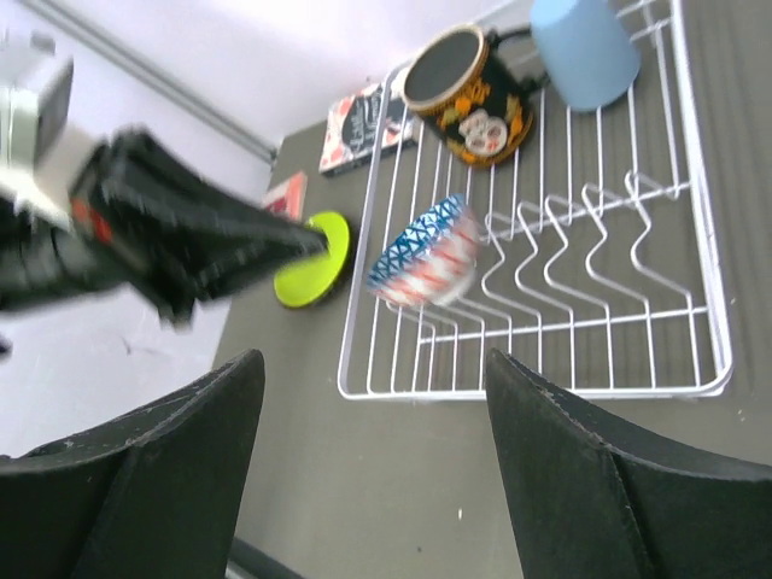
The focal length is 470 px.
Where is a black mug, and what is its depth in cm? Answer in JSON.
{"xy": [467, 97], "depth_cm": 46.1}
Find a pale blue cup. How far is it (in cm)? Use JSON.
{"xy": [588, 53], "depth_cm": 42.3}
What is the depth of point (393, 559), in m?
0.47
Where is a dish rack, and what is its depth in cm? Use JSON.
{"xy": [598, 290], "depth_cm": 42.6}
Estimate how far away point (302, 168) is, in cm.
87.3
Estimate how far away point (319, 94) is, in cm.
82.4
